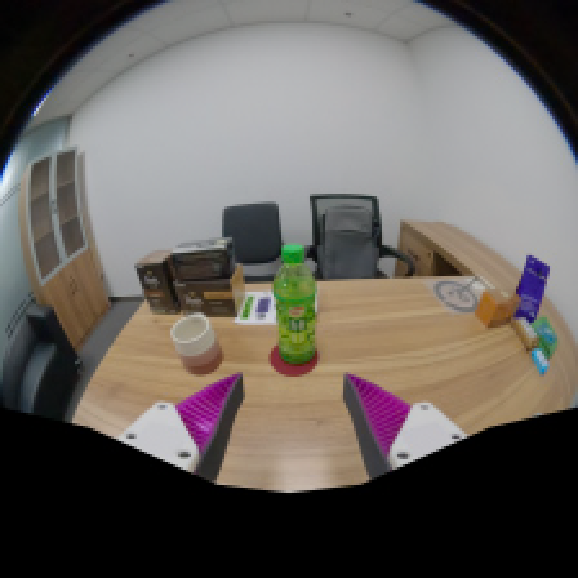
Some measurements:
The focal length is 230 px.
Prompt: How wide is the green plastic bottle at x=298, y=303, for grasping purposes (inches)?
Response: 2.0 inches.

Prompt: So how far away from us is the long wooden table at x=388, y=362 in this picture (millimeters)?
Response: 364 millimeters.

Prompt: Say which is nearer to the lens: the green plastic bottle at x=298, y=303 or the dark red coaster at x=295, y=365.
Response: The green plastic bottle.

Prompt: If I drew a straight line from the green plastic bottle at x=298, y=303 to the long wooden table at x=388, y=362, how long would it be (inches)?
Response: 8.1 inches.

